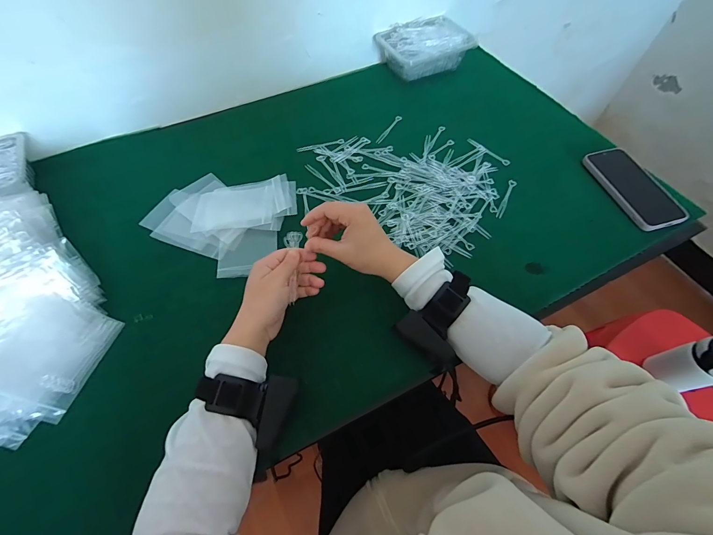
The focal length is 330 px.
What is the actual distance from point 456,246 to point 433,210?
71 mm

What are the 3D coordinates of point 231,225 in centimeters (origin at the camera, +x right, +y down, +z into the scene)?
(-18.5, -6.3, 48.6)

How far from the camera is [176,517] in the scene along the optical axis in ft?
0.883

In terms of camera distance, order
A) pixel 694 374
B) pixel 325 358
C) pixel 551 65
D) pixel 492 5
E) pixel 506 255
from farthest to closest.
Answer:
pixel 551 65 → pixel 492 5 → pixel 694 374 → pixel 325 358 → pixel 506 255

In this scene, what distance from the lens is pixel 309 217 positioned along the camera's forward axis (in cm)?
38.9

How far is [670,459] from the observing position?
0.218 meters

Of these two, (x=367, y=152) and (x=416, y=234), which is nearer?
(x=416, y=234)

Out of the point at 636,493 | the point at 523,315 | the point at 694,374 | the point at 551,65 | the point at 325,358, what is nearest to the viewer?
the point at 636,493

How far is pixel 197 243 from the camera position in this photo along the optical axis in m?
0.472

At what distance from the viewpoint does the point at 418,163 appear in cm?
55.6

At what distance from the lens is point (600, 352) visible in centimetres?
33.0

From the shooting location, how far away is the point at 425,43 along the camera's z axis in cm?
63.4

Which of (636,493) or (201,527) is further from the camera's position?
(201,527)

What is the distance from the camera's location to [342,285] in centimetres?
52.2

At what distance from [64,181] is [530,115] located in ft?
2.699

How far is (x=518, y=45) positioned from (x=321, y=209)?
0.900m

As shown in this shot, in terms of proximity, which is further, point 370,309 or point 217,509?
point 370,309

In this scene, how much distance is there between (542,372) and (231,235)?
42.3cm

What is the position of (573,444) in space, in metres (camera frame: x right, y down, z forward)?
(0.180, 0.147, 0.272)

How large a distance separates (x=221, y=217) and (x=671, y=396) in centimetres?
54.6

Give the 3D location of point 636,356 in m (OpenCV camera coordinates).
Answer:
(0.619, 0.196, 0.725)

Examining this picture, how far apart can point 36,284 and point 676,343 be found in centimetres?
112.8

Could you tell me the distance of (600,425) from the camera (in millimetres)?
256
